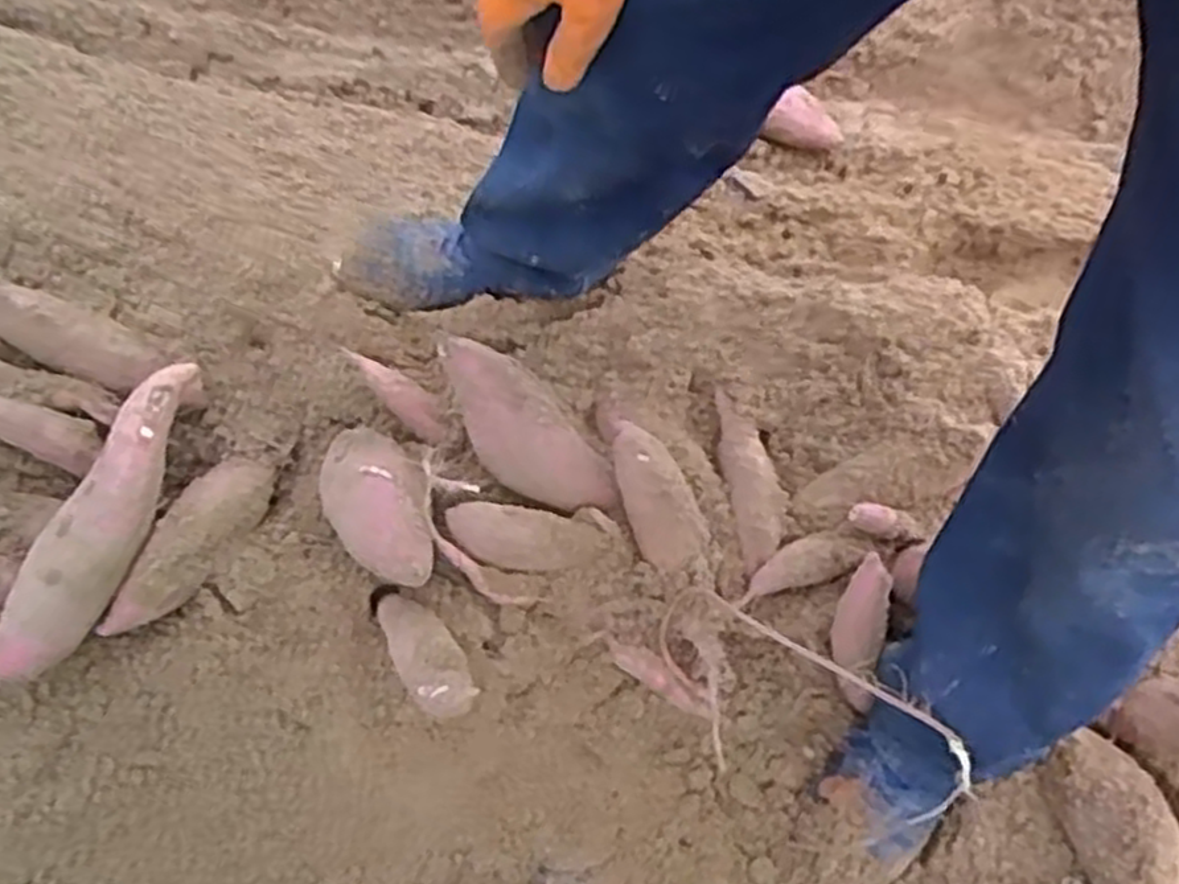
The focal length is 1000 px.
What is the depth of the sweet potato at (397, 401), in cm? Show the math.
Opposite edges: (343, 348), (440, 444)
Actual size ~ 12.1 cm
Apparent size = sqrt((440 - 343)**2 + (444 - 348)**2) = 136 px
Depth = focal length * actual size / apparent size = 1000 * 12.1 / 136 = 89.0 cm
